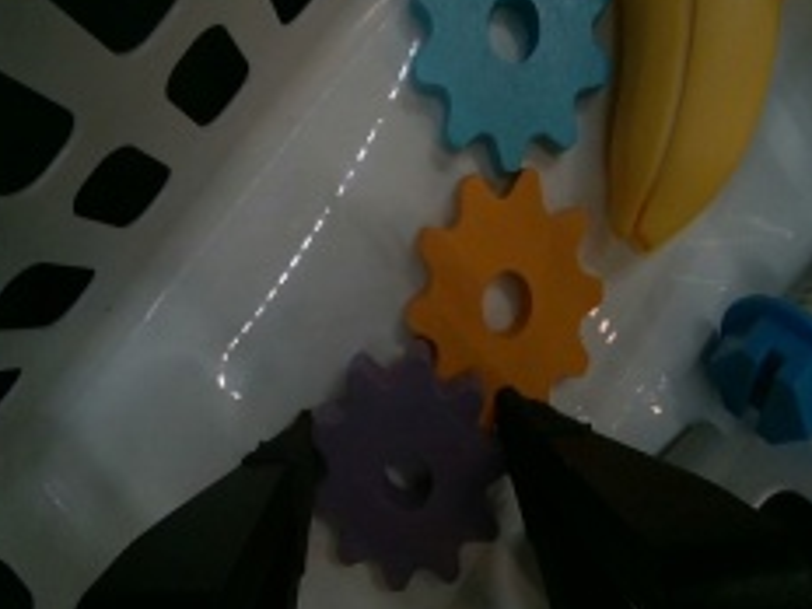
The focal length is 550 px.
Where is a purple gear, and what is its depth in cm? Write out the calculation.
Pixel: (400, 421)
Edge pixels: (332, 469), (499, 461)
Apparent size = √((499 - 332)² + (469 - 461)²) = 167 px
Real size ≈ 4.2 cm
Depth = focal length · real size / apparent size = 550 · 4.2 / 167 = 13.8 cm
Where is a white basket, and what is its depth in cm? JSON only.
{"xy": [274, 243], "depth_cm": 15.0}
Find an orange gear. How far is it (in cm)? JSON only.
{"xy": [495, 236], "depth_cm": 14.5}
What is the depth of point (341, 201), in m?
0.149
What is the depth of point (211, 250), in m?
0.149
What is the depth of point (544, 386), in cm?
15.0
